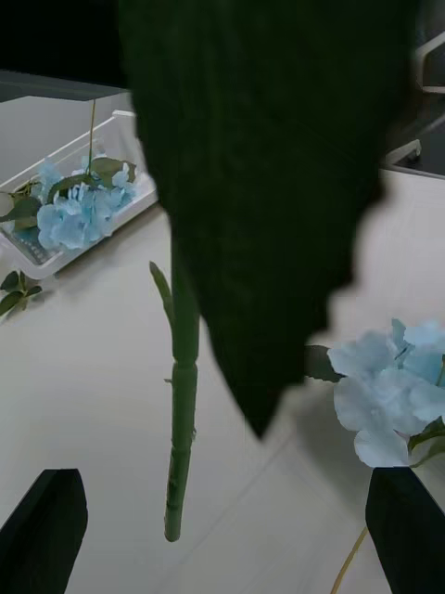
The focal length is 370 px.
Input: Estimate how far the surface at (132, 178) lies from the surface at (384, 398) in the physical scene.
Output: approx. 67.6 centimetres
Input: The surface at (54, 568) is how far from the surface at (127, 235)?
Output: approx. 62.0 centimetres
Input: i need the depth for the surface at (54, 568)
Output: approx. 8.2 centimetres
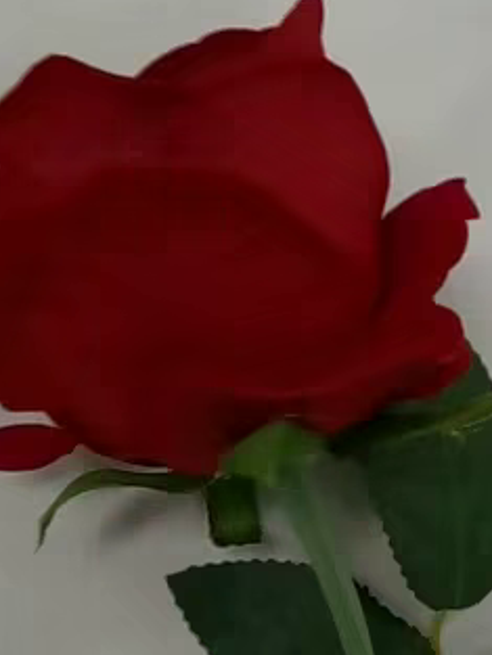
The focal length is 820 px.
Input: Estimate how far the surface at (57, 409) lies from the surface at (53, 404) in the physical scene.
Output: approx. 0.1 centimetres
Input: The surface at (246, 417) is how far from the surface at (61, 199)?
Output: approx. 4.0 centimetres
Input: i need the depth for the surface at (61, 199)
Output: approx. 11.2 centimetres
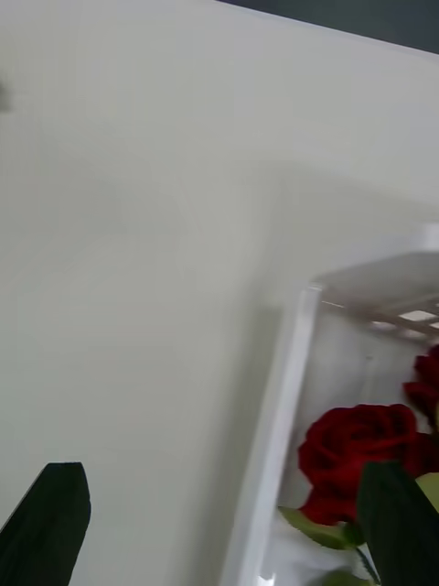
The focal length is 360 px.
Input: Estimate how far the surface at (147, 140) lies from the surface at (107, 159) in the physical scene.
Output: approx. 3.5 centimetres
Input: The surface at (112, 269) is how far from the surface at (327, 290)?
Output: approx. 15.4 centimetres
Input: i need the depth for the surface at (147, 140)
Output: approx. 28.1 centimetres
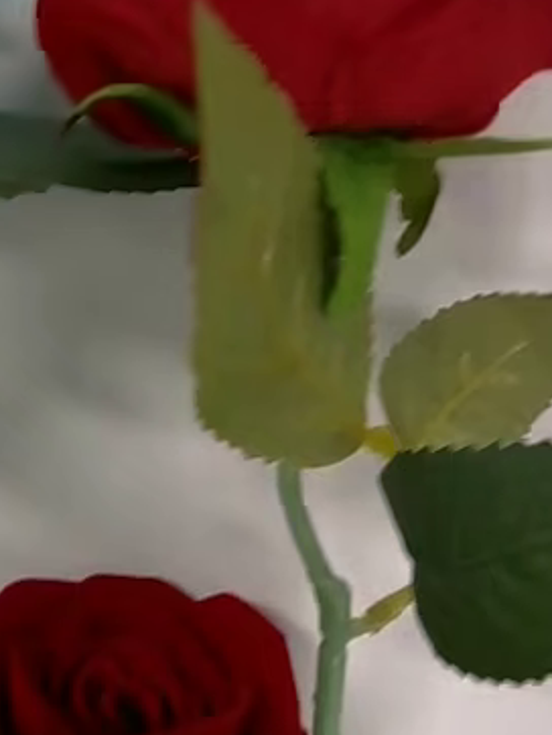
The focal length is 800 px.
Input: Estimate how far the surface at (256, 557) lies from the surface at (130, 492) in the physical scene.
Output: approx. 3.3 centimetres
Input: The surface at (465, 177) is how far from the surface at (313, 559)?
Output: approx. 9.0 centimetres
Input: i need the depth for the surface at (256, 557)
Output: approx. 18.8 centimetres
